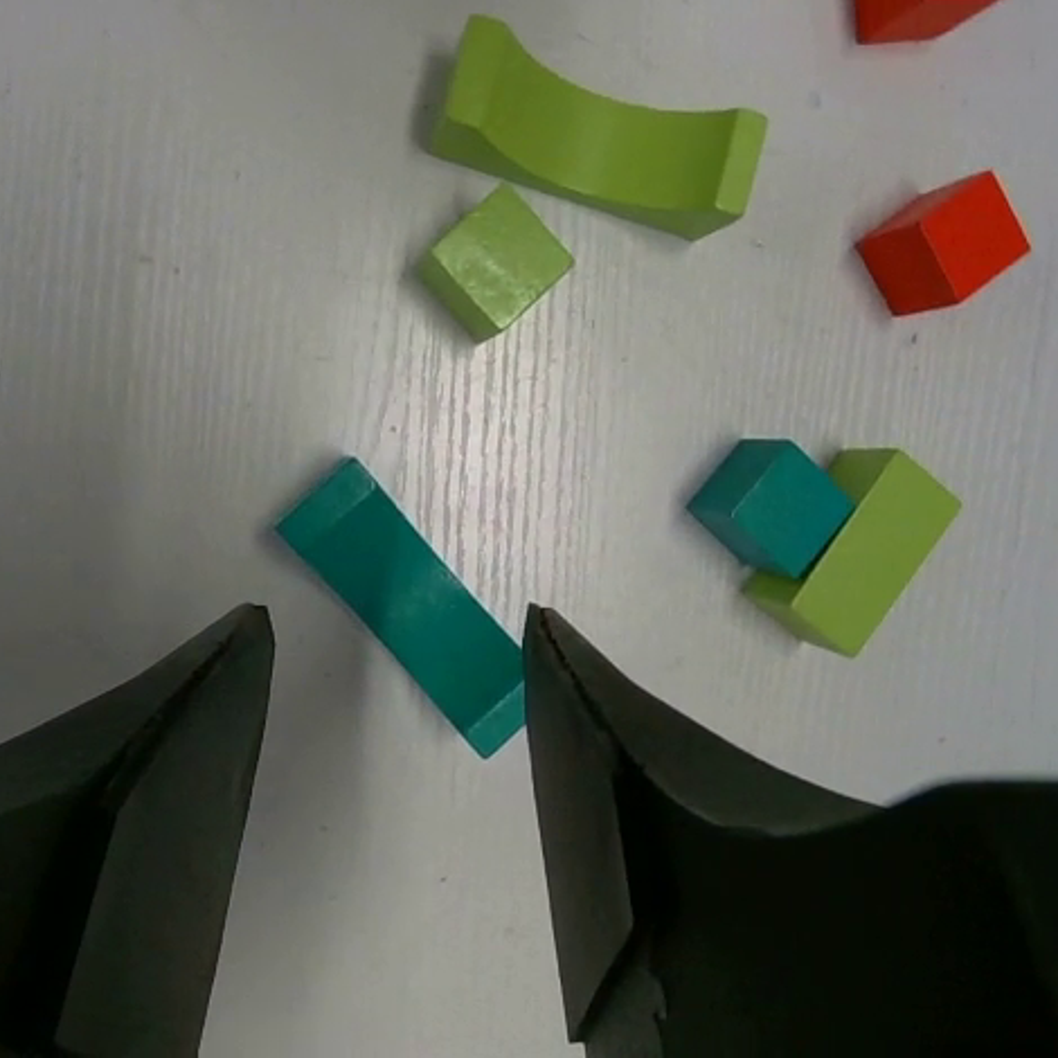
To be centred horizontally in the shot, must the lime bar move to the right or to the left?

Left

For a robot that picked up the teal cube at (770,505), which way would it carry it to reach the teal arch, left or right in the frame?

Left

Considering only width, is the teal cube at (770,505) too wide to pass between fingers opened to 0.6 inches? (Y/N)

Y

